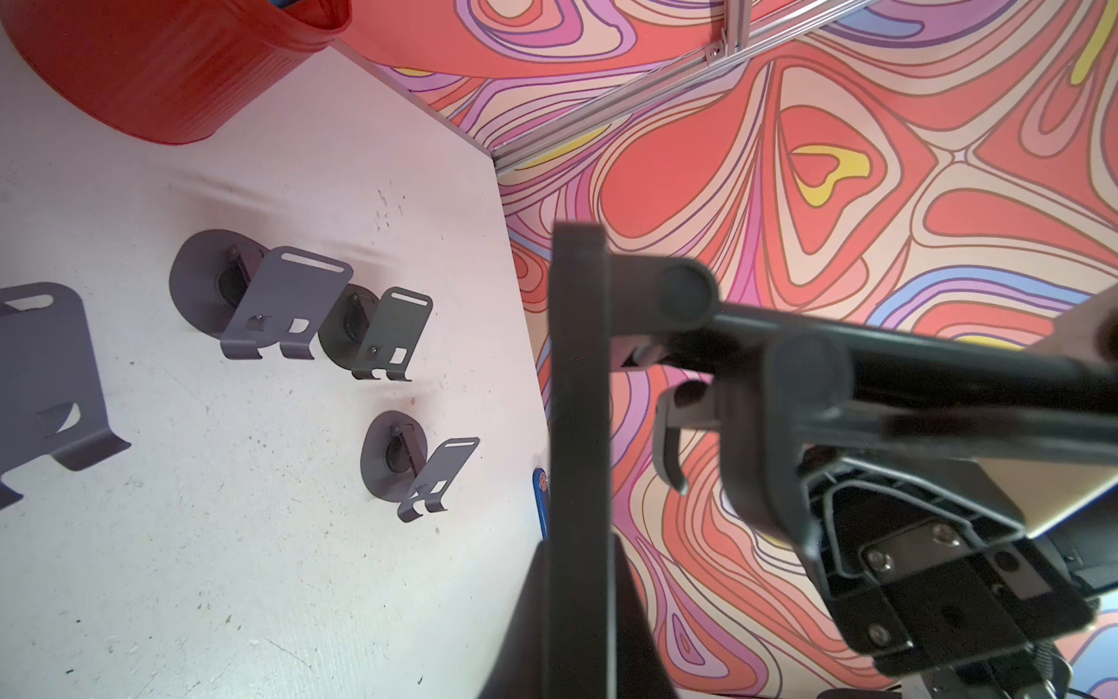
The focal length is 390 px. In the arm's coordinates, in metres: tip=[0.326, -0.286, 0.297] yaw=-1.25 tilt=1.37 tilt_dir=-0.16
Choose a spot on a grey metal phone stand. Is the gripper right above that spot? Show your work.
Grey metal phone stand: pixel (390, 445)
Spot straight below the gripper: (42, 594)
Error right in the image ≈ 0.178 m
Error up in the image ≈ 0.129 m
Image right, in the arm's axes = (cos(yaw), sin(yaw)) = (cos(-1.25), sin(-1.25)) = (0.315, -0.949)
Image up, in the arm's axes = (-sin(yaw), cos(yaw)) = (0.949, 0.315)
Move = error right * image right + error up * image up = 0.178 * (0.315, -0.949) + 0.129 * (0.949, 0.315) = (0.178, -0.128) m
Goal = tip + move = (0.326, -0.286) + (0.178, -0.128) = (0.504, -0.414) m
Distance to move = sqrt(0.178^2 + (-0.128)^2) = 0.219 m
Lined up (within 0.02 m)? 0.219 >= 0.02, so no
